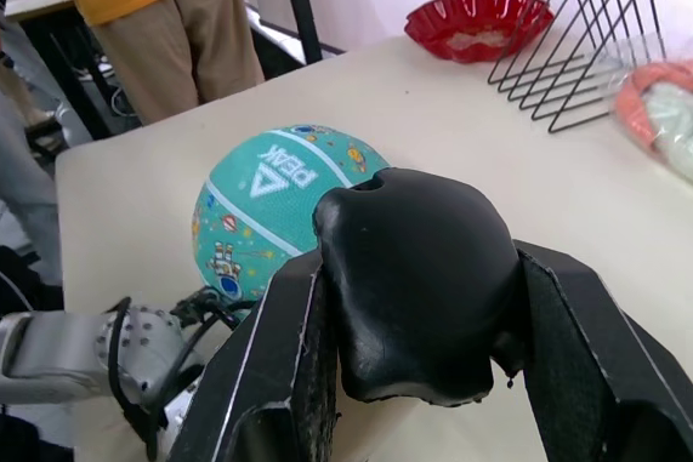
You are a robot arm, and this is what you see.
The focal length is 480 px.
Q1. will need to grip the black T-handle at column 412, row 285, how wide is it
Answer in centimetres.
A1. around 3.3 centimetres

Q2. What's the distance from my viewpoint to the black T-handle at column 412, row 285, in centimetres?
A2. around 7.8 centimetres

